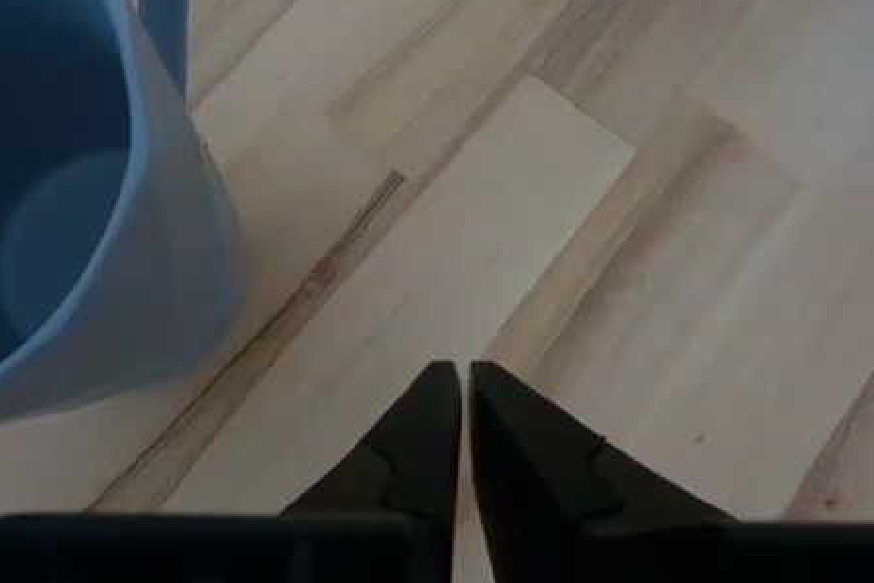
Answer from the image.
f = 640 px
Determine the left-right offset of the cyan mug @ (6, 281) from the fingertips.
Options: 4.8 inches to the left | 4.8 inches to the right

4.8 inches to the left

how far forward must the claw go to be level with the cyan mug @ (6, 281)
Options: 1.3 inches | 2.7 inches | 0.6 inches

2.7 inches

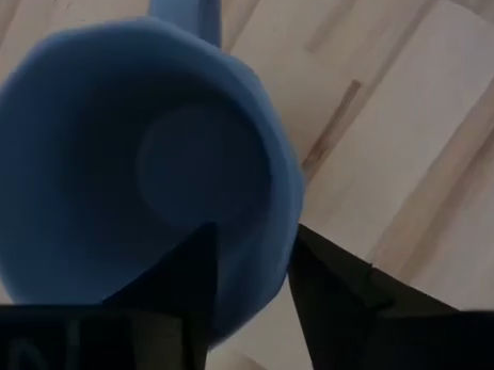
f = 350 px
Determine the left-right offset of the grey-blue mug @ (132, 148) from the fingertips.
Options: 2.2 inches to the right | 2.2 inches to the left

2.2 inches to the left

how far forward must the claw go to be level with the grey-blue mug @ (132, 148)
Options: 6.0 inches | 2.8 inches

2.8 inches

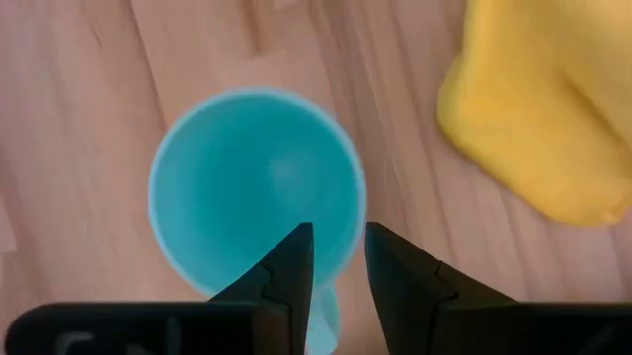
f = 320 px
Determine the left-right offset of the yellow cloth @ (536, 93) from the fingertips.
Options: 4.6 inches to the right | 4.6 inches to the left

4.6 inches to the right

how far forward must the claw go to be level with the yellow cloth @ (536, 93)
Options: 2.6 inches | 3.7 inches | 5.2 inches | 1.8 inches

3.7 inches

